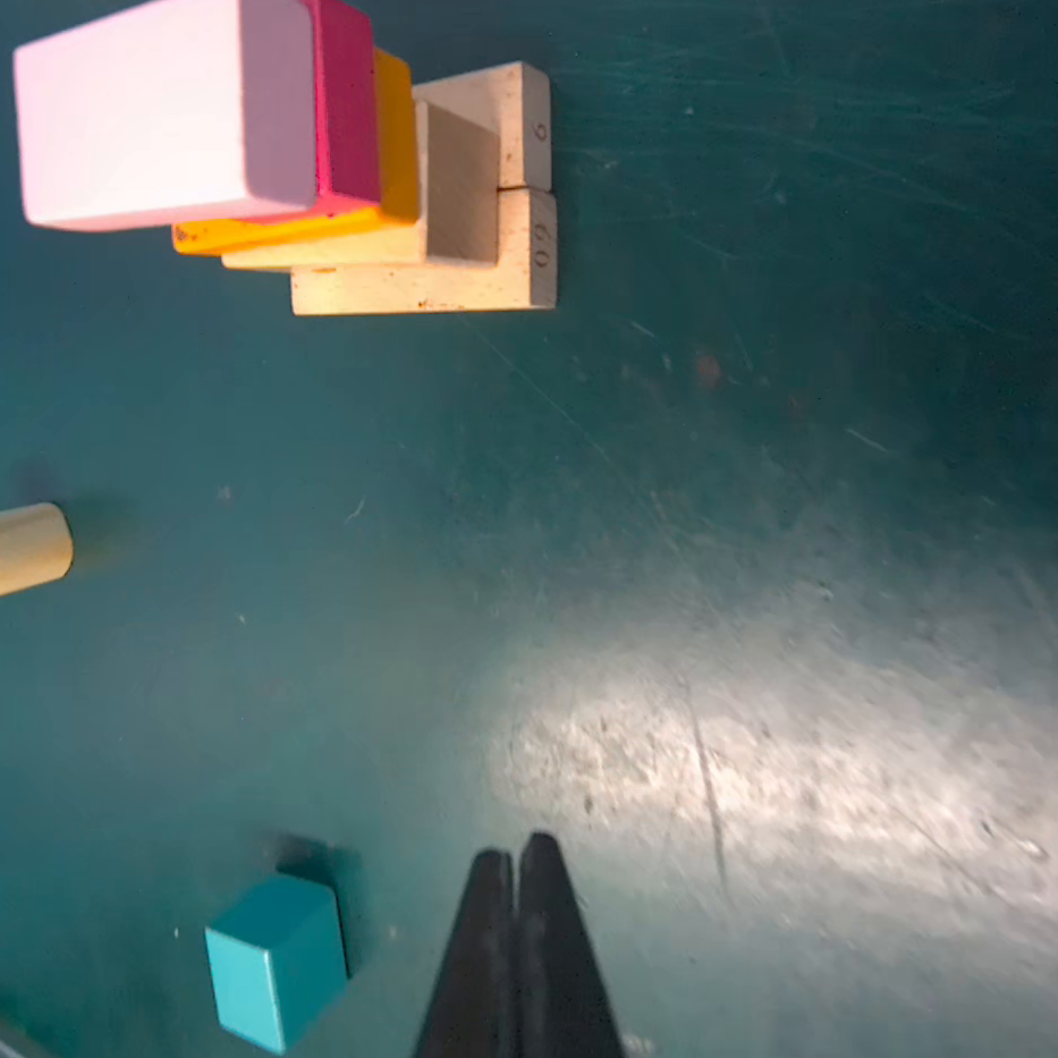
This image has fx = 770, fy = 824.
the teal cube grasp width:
4 cm
